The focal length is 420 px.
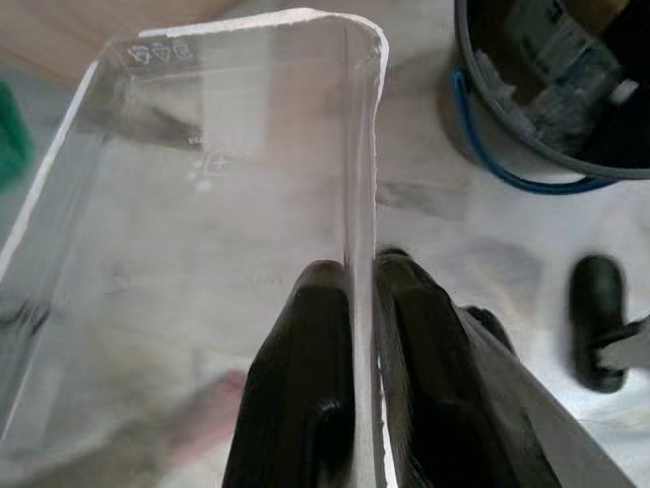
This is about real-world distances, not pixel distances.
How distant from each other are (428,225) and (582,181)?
22.8 cm

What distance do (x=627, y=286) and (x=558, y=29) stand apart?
38.3 centimetres

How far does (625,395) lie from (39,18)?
35.42 inches

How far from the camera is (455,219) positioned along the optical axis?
0.66 metres

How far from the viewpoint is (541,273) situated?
63.4cm

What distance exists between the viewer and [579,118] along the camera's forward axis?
22.73 inches

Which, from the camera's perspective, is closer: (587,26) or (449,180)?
(587,26)

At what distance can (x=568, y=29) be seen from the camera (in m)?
0.53

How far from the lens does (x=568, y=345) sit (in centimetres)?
62.4

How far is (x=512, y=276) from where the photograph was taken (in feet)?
2.11

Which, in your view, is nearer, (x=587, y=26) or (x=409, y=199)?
(x=587, y=26)

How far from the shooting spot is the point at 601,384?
2.010ft

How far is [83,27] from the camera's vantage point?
1.536 feet

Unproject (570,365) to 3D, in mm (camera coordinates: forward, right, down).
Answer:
(621, 373, 184)

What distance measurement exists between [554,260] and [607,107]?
0.23 meters

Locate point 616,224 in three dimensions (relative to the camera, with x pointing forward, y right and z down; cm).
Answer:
(62.1, 44.5, -3.1)
